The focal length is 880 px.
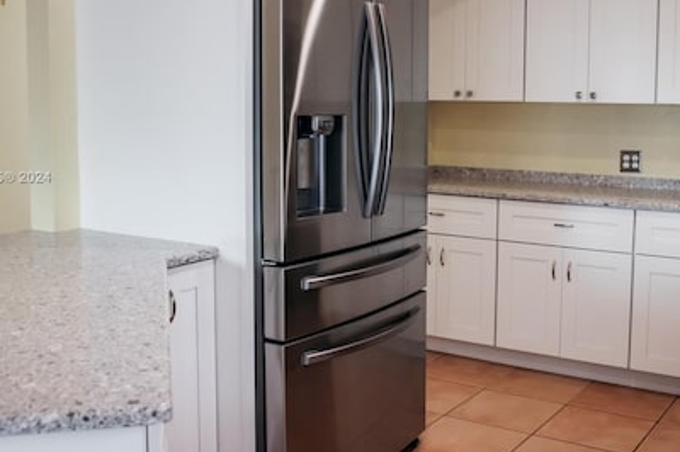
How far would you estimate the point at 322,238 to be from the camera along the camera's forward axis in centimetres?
287

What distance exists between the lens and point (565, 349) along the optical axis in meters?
4.32

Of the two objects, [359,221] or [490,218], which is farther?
[490,218]

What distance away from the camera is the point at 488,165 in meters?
5.10

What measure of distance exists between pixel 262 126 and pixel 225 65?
0.77ft

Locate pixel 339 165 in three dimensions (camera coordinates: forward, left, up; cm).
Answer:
(294, 0, 20)

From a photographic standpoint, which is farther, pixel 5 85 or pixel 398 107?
pixel 5 85

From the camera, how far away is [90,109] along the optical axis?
3.16 meters

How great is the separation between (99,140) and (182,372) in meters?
0.93

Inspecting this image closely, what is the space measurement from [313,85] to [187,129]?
1.48 feet

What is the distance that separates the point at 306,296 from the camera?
2.83 meters

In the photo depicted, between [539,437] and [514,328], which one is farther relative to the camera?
[514,328]

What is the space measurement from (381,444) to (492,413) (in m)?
0.81

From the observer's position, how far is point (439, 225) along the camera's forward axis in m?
4.58

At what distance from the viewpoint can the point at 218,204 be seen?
284 centimetres

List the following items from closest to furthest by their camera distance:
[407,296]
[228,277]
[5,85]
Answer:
1. [228,277]
2. [407,296]
3. [5,85]

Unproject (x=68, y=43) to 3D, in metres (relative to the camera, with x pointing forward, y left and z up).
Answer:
(3.13, 0.96, 0.65)

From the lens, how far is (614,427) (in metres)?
3.74

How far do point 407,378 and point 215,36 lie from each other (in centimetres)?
149

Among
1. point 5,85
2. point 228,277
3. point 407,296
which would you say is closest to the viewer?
point 228,277

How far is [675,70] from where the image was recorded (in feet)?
13.8

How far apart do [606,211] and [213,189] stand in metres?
2.09

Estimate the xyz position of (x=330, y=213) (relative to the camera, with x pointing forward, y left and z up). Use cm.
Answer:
(290, 3, 4)
